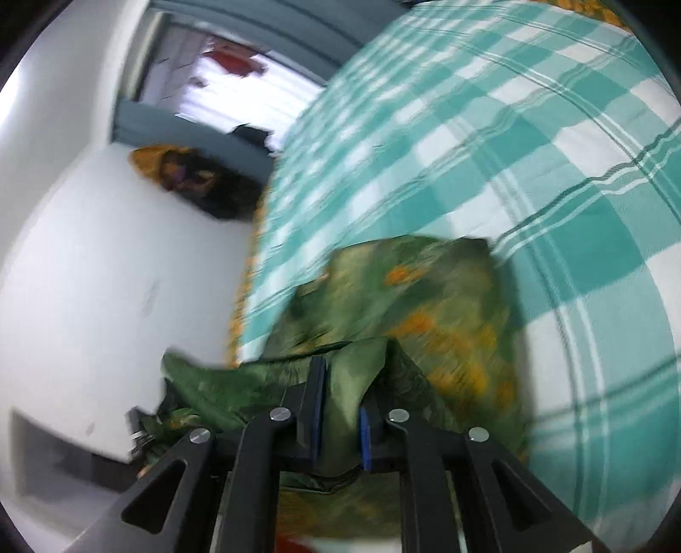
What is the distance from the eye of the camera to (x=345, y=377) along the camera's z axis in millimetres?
98

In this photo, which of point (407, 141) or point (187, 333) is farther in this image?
point (187, 333)

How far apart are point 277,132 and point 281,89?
2.188 feet

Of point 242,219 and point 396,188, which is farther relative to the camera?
point 242,219

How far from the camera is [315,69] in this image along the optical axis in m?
1.616

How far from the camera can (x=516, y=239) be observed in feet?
0.647

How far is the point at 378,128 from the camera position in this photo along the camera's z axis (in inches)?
19.89

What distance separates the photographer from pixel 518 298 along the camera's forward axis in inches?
7.11

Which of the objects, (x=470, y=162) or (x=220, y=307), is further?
(x=220, y=307)

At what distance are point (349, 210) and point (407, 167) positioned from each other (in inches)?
5.55

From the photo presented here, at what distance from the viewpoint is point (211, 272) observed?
7.369 ft

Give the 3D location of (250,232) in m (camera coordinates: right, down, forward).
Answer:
(-0.937, -0.674, 2.713)

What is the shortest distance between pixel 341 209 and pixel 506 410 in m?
0.448

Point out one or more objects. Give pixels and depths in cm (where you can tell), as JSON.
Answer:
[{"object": "garment", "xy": [425, 314]}, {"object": "checked cover", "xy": [511, 149], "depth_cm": 22.1}, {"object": "window", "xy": [238, 63]}]

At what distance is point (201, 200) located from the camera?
220.0cm

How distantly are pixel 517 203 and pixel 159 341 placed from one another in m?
2.252

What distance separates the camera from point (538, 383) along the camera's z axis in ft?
0.464

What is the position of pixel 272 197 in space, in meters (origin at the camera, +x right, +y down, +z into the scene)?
(-0.285, -0.430, 1.085)
